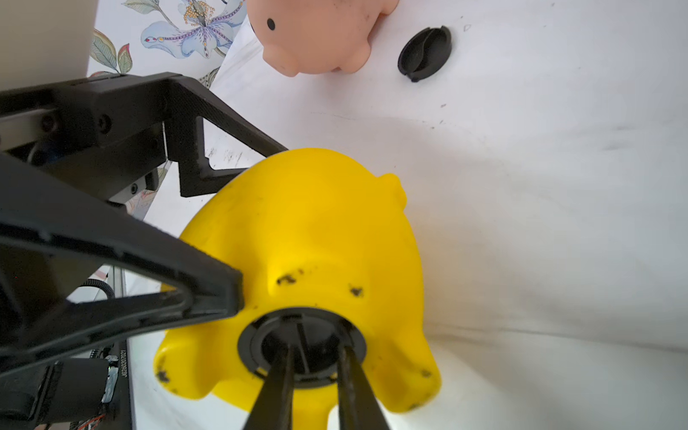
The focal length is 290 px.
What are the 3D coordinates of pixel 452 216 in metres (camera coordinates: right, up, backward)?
(0.054, 0.000, -0.152)

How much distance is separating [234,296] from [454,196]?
0.121 m

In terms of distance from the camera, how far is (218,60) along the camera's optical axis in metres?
0.584

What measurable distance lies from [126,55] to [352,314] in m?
0.649

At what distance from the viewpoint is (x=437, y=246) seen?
15.2 centimetres

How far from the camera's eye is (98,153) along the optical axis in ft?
0.345

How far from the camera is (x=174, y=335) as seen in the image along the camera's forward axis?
81mm

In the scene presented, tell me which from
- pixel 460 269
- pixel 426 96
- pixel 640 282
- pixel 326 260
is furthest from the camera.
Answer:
pixel 426 96

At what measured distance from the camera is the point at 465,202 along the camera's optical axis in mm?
150

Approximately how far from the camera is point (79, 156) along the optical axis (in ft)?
0.320

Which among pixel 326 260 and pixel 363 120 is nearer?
pixel 326 260

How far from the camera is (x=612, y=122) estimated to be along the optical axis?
0.125m

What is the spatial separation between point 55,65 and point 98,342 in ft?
0.321

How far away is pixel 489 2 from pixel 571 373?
0.185 metres

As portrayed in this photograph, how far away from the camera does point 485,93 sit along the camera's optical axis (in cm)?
16.3

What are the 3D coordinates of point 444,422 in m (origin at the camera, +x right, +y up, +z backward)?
(0.041, -0.080, -0.128)

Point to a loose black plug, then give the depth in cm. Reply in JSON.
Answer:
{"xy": [425, 52], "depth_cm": 19.4}

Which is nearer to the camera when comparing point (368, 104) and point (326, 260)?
point (326, 260)
